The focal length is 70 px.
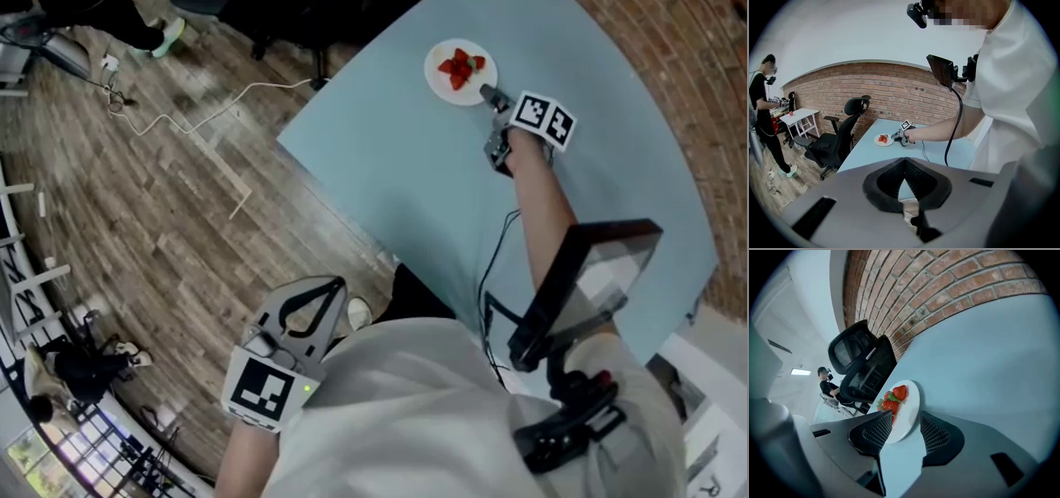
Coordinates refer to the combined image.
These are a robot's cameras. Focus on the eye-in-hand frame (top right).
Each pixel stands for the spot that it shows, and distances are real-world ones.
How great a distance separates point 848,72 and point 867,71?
27.7cm

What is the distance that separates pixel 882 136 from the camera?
21.70 inches

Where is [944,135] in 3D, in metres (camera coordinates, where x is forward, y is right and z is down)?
(0.319, 0.190, 0.059)

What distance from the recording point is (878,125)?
75.7 cm

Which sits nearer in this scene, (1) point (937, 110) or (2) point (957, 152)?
(2) point (957, 152)

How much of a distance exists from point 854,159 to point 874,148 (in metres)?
0.148

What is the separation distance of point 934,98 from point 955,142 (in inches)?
22.44

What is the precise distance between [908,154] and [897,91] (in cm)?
68.3

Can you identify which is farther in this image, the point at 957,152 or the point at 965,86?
the point at 965,86

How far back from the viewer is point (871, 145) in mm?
490

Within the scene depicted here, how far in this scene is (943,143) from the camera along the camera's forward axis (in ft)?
2.105

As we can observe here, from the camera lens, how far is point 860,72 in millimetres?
694

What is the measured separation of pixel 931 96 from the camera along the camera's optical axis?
2.742ft

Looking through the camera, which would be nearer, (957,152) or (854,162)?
(854,162)

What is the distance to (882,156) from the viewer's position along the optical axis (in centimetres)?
42.3

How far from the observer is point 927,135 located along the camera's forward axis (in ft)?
1.207

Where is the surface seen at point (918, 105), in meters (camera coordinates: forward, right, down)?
(0.882, 0.172, -0.212)
